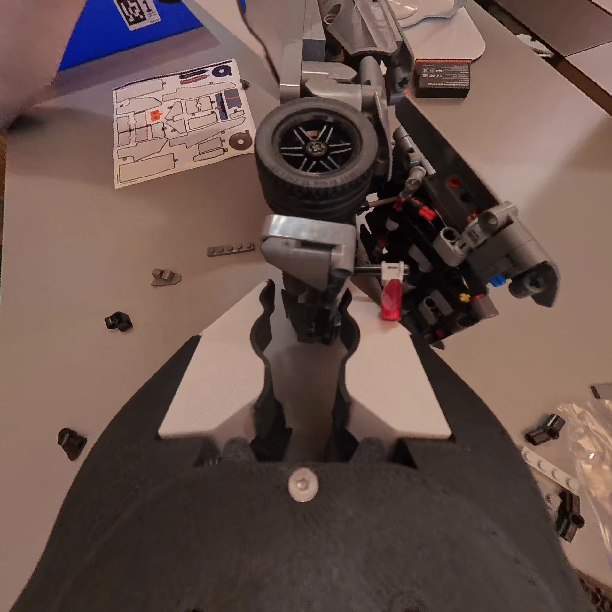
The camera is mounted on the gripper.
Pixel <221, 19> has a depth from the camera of thirteen centimetres.
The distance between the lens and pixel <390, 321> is ten centimetres.
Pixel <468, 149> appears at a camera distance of twenty-four centimetres.
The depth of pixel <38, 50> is twenty-four centimetres.
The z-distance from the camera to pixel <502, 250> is nine centimetres.
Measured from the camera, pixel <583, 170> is twenty-three centimetres away.
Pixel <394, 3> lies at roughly thirty-one centimetres from the camera.
